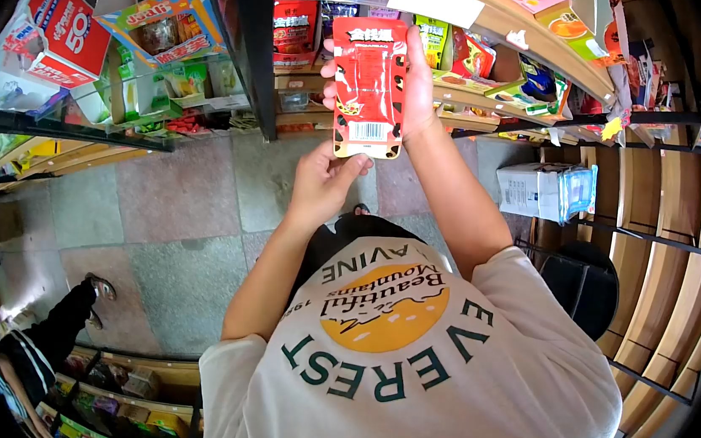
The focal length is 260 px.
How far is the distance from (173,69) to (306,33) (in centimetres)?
28.0

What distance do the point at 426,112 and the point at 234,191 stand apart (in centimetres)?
108.3

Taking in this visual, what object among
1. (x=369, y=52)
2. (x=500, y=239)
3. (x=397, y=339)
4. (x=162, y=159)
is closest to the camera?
(x=397, y=339)

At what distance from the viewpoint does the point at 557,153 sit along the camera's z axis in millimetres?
1752

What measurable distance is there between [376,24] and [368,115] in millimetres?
101

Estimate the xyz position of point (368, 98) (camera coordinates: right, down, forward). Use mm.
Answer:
(18, -125, 247)

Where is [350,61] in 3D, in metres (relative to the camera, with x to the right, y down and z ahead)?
(0.000, -0.155, 0.222)

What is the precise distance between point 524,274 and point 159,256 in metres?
1.423

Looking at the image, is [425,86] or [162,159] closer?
[425,86]

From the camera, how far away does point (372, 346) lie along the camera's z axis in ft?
0.606

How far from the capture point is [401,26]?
0.203 m

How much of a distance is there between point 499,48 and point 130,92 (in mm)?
905

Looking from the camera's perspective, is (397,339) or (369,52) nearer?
(397,339)

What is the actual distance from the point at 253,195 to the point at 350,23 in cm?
104.3

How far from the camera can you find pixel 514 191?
1.427 metres

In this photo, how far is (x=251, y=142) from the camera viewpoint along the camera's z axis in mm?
1111

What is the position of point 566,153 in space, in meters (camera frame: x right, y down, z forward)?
(2.020, -0.584, 1.726)

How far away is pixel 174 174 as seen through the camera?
103.8 centimetres

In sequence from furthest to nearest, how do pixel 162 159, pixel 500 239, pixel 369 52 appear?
pixel 162 159 > pixel 500 239 > pixel 369 52

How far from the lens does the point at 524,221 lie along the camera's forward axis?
5.755 feet

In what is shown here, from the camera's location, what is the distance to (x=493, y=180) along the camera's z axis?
153.5 centimetres

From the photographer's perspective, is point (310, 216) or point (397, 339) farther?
point (310, 216)

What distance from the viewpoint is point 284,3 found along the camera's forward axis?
26.7 centimetres
